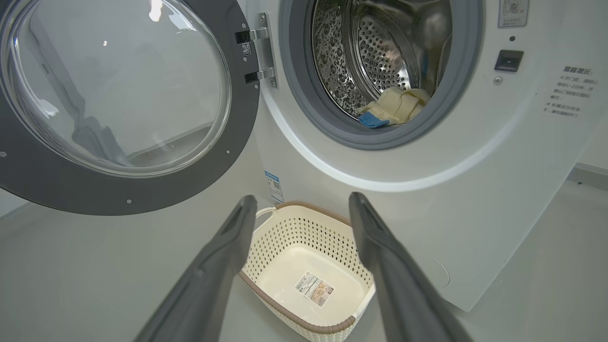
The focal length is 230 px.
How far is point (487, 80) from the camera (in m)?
0.26
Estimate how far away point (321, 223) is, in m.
0.57
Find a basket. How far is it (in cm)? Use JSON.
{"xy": [309, 279], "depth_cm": 56.0}
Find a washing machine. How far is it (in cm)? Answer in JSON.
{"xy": [178, 99], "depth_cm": 42.3}
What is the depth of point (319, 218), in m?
0.57
